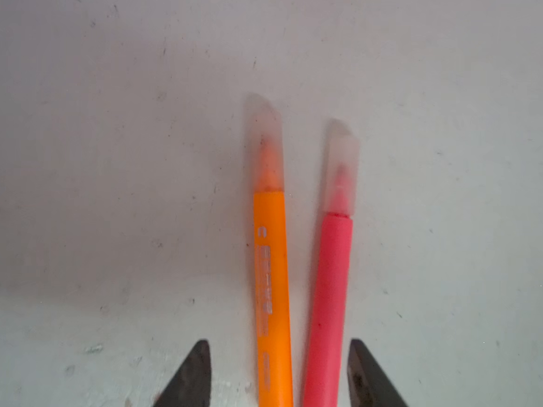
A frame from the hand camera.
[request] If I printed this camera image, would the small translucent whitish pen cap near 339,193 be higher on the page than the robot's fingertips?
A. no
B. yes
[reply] B
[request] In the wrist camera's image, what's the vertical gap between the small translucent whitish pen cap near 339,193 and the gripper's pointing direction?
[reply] 1.2 cm up
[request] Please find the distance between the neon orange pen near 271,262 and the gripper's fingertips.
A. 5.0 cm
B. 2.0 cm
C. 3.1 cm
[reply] A
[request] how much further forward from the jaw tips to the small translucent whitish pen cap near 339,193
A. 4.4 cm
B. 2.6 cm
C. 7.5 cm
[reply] C
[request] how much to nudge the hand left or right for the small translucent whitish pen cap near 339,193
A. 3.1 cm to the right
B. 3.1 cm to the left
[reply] A
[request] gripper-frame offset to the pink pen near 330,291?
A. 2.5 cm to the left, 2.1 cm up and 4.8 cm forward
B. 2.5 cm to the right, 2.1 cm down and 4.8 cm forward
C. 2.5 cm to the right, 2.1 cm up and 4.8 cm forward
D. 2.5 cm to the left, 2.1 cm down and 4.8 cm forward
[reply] B
